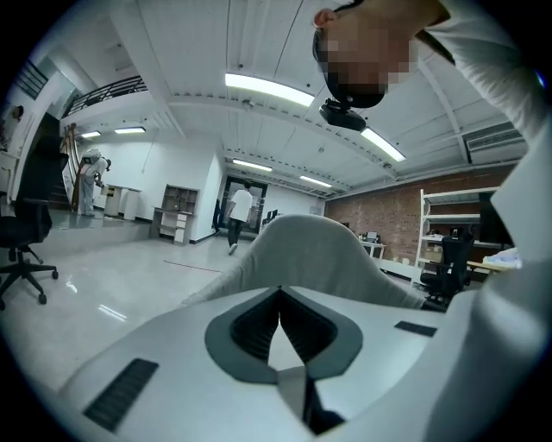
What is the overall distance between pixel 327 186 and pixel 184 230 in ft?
15.260

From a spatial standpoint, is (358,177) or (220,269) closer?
(220,269)

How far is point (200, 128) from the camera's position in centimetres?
264.1

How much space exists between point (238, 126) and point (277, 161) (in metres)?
1.788

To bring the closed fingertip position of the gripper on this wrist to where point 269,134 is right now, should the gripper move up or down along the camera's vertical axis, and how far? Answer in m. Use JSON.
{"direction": "up", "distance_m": 2.196}

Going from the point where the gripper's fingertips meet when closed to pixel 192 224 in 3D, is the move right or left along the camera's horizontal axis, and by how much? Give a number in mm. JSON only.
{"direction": "left", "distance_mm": 2057}

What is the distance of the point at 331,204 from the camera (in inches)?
225.58

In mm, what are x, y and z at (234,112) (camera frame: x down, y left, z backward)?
(-2294, 893, -2157)

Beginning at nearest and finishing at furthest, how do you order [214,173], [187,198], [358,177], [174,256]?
1. [174,256]
2. [187,198]
3. [214,173]
4. [358,177]

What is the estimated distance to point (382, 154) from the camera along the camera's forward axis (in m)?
2.417

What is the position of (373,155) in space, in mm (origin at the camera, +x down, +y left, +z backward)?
(-1674, -2439, -2600)

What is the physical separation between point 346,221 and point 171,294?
17.841ft

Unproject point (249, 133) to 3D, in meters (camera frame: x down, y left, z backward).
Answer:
(-2.229, 0.682, -2.838)

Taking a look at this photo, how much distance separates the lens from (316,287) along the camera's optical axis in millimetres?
302

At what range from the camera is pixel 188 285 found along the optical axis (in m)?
1.194

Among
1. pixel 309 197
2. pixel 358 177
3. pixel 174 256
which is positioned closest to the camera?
pixel 174 256

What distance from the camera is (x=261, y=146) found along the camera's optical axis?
3.360 meters

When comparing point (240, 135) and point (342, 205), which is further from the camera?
point (342, 205)

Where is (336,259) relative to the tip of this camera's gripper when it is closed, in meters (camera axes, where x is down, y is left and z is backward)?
(0.046, -0.152, -0.211)

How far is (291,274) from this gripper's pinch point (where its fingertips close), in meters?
0.200

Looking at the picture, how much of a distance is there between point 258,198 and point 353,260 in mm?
4637

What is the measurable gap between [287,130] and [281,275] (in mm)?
3189

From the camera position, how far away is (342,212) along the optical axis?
5033 millimetres

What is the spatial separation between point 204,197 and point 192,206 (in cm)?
41.4

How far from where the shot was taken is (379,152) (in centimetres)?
241.4

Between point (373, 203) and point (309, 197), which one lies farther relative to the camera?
point (309, 197)

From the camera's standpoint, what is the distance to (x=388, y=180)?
313.2cm
